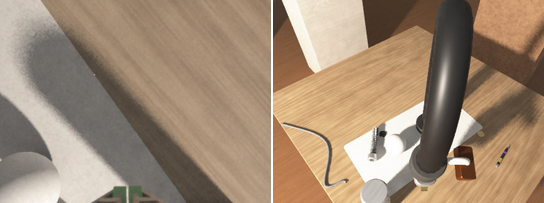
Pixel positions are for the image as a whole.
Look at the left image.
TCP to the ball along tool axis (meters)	0.08
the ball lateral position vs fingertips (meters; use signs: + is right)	-0.09
